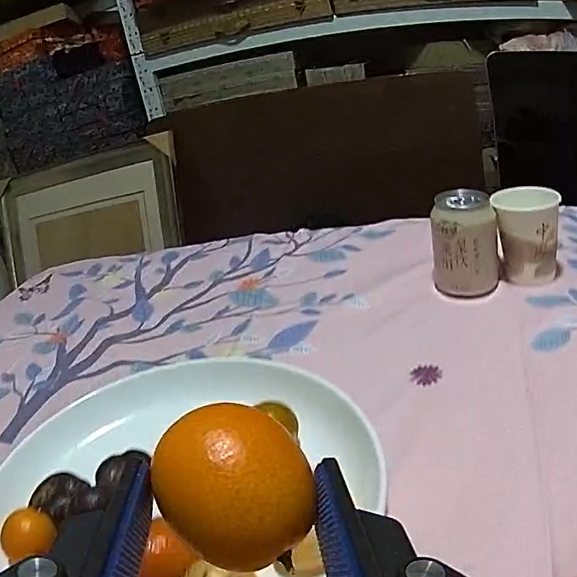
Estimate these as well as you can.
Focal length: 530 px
Operator: If the paper cup were pushed directly toward the centre of the photo, which way would it move in the image, right or left?
Robot: Left
Operator: If a sheet were pulled sideways across the picture so it covered the yellow fruit near (228, 473) before the paper cup, which side would it come from, right or left?
Robot: Left
Operator: If a loop walks image rows from top to bottom, which of the paper cup or the yellow fruit near (228, 473) does it hit last?
Robot: The yellow fruit
Operator: To crop the yellow fruit near (228, 473) out of the photo while keeping the paper cup, which edge should you trim from: top or bottom?
Robot: Bottom
